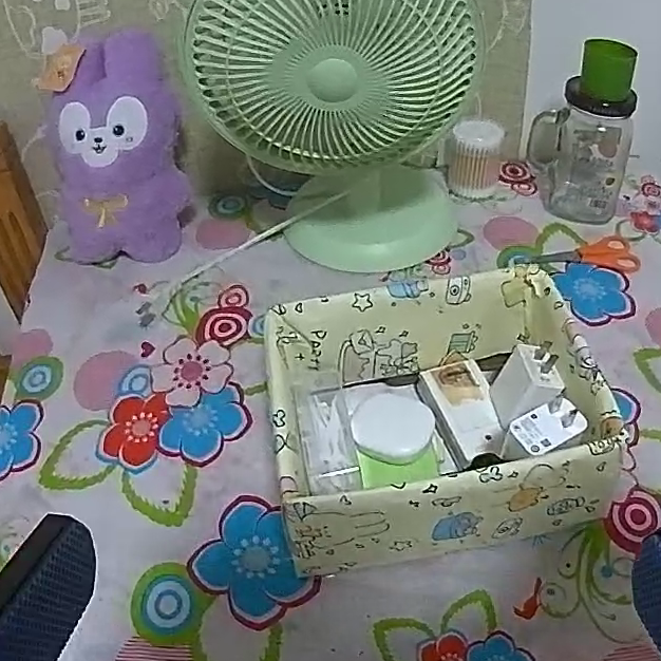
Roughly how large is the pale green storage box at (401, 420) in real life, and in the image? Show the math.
Real span ≈ 19.7 cm
Edge pixels: (274, 444), (606, 382)
Span in the image = √((606 − 274)² + (444 − 382)²) = 338 px
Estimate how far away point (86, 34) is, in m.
0.54
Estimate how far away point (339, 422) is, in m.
0.41
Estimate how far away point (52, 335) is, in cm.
54.8
